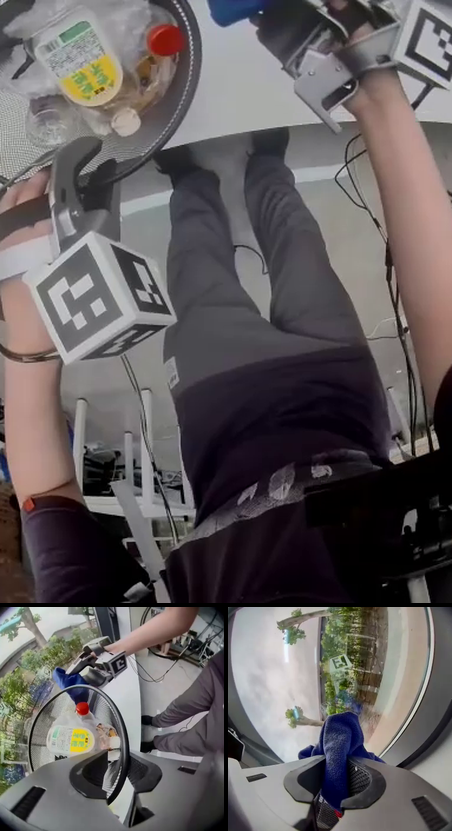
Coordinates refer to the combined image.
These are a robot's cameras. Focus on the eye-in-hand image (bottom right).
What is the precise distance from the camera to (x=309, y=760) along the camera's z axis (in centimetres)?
7.8

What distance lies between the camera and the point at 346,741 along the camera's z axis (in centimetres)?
9.3

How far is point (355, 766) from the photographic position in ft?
0.240

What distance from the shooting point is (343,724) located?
0.340 feet

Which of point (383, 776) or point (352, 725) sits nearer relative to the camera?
point (383, 776)

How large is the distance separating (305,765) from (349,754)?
0.060 metres

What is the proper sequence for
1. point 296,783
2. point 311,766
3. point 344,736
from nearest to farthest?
point 296,783 → point 311,766 → point 344,736

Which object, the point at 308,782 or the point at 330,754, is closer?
the point at 308,782

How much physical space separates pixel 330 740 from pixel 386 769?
0.239 feet

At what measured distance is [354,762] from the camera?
0.078 meters

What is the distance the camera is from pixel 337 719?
103mm

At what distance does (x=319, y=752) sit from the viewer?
0.325ft

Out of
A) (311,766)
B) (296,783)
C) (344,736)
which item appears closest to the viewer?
(296,783)

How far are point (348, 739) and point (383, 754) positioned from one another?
248 millimetres

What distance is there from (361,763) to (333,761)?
0.034m

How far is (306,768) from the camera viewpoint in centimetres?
6.0

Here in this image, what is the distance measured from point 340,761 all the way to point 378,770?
0.043m

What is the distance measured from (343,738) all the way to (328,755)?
0.028 metres

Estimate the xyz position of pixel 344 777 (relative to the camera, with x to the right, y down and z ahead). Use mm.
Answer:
(7, 73, 76)

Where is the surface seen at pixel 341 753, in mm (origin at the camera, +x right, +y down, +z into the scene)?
(3, 43, 86)

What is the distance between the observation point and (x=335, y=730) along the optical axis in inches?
3.91

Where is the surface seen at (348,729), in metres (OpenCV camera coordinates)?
(0.012, 0.014, 0.102)

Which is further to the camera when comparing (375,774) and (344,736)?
(344,736)
